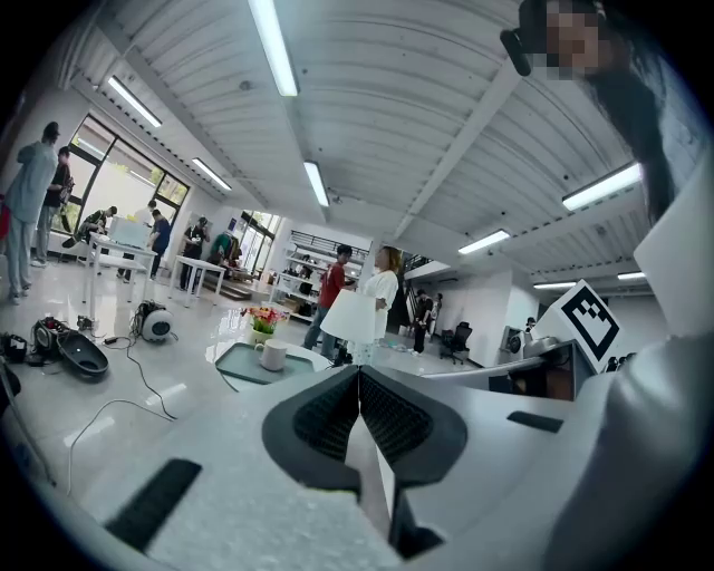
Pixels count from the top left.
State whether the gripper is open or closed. The gripper is closed, with its fingertips meeting.
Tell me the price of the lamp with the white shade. I can't tell the lamp's price from this photo.
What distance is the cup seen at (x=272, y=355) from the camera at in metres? 0.51
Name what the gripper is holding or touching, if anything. Nothing
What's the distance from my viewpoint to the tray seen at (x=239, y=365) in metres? 0.47
